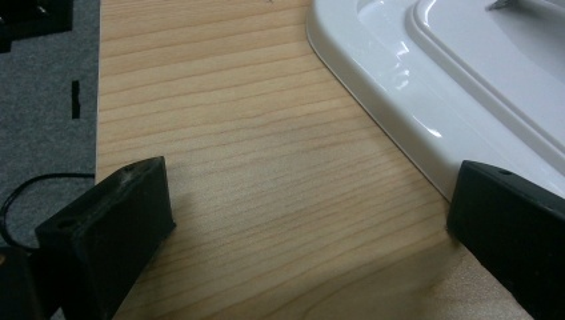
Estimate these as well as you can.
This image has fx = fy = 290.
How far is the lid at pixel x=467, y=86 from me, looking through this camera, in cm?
About 11.9 centimetres

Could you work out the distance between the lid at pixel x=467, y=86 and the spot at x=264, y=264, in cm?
About 10.8 centimetres

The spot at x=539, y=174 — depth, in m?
About 0.104 metres

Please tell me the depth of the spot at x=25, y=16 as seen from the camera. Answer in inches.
About 35.7 inches

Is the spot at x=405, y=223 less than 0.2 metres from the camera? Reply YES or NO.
YES

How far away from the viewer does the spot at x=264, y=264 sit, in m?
About 0.094 metres

